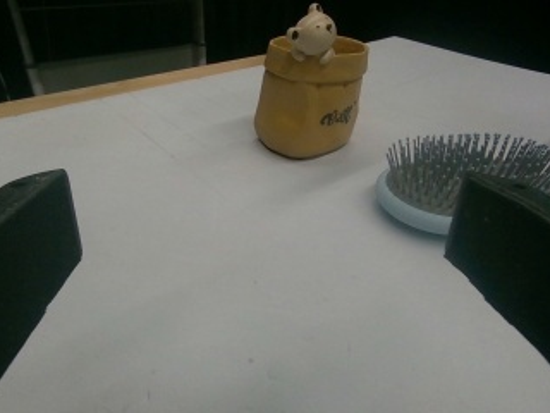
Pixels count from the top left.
Tell me how far into the scene the spot at (189,105) sits, measured from the camera.
A) 23 centimeters B) 37 centimeters
B

Quick sanity check: the pot located at (310,95) more than 60 centimeters out from the camera?
A) No B) Yes
A

How far off is the spot at (473,81) from whoever took this picture?
A) 49 centimeters B) 31 centimeters
A

From the camera's point of view, which is nearer: the spot at (38,57) or the spot at (212,71)?
A) the spot at (212,71) B) the spot at (38,57)
A

How far does the pot located at (310,95) sit from the spot at (38,57)?
A) 156 centimeters B) 103 centimeters
A

What's the length of the vector from the spot at (473,81) to the spot at (189,105)?
A) 75 centimeters B) 157 centimeters C) 36 centimeters
C

